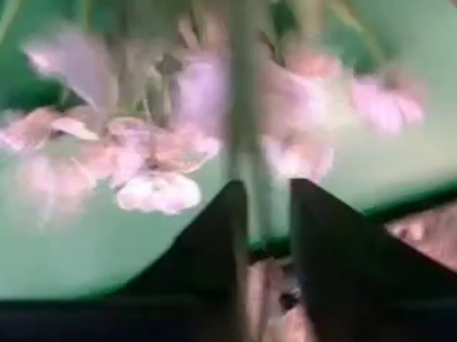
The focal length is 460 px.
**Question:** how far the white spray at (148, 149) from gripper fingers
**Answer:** 6.3 cm.

